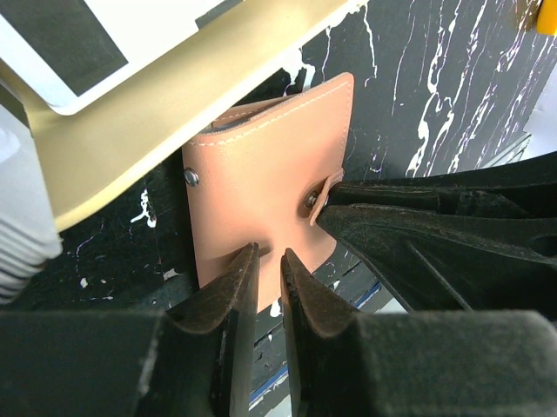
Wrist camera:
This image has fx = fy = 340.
Looking through the camera, the spot at pixel (28, 79) is about 0.063 metres away.
The spot at pixel (517, 122) and the spot at pixel (233, 73) are 0.553 metres apart.
In this image, the depth of the spot at pixel (290, 236) is roughly 0.162 metres.
In the real scene, the spot at pixel (530, 296) and the spot at pixel (359, 247) are separated by 0.064 metres, point to point.
